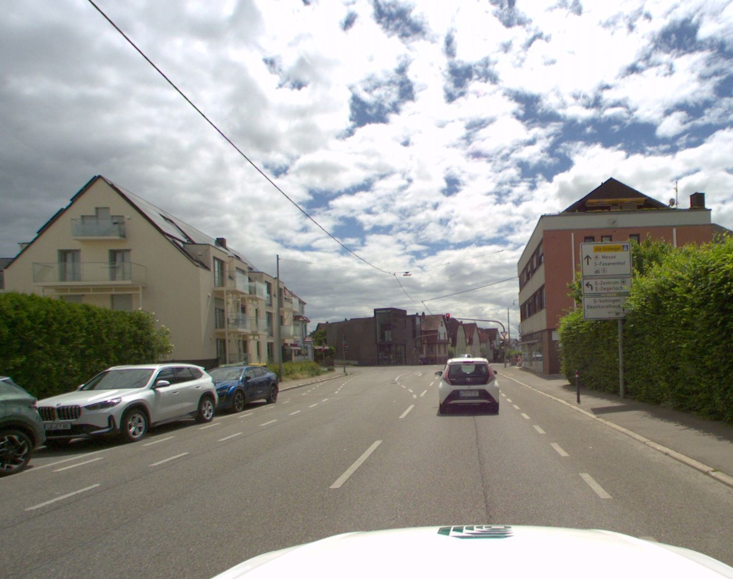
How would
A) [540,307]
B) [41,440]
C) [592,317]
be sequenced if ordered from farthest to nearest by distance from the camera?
[540,307] → [592,317] → [41,440]

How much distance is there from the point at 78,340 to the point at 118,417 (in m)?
5.63

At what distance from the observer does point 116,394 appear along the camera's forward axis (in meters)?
10.7

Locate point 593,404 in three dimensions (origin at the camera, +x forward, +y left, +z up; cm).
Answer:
(1149, -639, -314)

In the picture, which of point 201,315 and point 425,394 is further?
point 201,315

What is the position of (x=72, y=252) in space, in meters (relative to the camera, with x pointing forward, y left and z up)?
(32.76, 17.08, 1.84)

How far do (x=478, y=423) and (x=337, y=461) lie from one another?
3913 millimetres

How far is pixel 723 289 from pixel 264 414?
41.3 feet

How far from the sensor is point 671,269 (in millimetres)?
8384

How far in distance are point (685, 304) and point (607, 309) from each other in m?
4.97

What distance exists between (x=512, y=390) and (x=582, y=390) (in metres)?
3.15

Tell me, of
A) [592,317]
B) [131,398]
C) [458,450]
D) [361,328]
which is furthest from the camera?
[361,328]

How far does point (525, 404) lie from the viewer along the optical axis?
497 inches

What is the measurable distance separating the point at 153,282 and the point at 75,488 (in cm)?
2676

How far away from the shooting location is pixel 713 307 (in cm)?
691

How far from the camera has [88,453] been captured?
9751 mm

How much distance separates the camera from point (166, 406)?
461 inches

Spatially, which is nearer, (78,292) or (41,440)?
(41,440)

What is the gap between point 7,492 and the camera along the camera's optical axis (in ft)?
22.5

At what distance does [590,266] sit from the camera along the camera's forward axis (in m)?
12.4

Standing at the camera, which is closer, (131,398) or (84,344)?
(131,398)

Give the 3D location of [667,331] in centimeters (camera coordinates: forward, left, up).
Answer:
(879, -663, -83)

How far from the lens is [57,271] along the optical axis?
3265 centimetres
